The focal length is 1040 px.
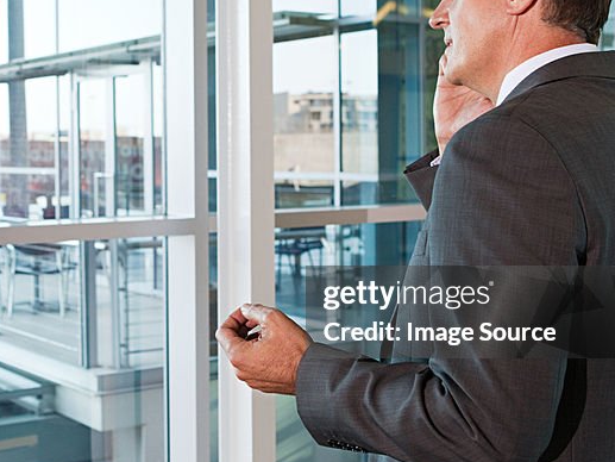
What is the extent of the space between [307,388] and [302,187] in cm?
177

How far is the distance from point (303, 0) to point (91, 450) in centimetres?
139

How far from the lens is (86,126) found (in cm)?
263

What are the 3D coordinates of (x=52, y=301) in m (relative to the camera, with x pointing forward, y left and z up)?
(2.61, 0.65, -0.18)

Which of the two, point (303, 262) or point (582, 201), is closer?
point (582, 201)

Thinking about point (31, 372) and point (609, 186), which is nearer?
point (609, 186)

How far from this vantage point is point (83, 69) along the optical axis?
2.62m

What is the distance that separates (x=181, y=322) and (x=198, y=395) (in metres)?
0.19

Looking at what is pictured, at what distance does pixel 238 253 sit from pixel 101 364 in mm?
494

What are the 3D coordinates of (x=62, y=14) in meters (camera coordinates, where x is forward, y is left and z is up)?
(2.59, 0.62, 0.55)

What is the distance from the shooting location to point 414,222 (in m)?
3.30

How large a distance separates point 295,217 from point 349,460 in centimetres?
82

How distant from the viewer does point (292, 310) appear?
2.79 metres

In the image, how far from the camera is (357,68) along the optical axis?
3140 millimetres

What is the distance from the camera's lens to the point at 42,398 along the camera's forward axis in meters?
2.64

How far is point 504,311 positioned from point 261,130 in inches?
55.5

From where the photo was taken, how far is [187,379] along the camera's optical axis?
2722 mm

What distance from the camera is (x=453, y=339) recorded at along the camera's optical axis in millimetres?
1225

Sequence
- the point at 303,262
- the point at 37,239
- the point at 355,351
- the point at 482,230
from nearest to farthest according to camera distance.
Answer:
the point at 482,230 → the point at 355,351 → the point at 37,239 → the point at 303,262

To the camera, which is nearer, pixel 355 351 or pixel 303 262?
pixel 355 351

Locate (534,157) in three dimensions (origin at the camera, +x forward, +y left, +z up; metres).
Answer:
(1.21, -0.25, 0.08)

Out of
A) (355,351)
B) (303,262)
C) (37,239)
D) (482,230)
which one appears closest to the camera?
(482,230)

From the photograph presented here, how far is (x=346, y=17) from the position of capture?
3091 millimetres
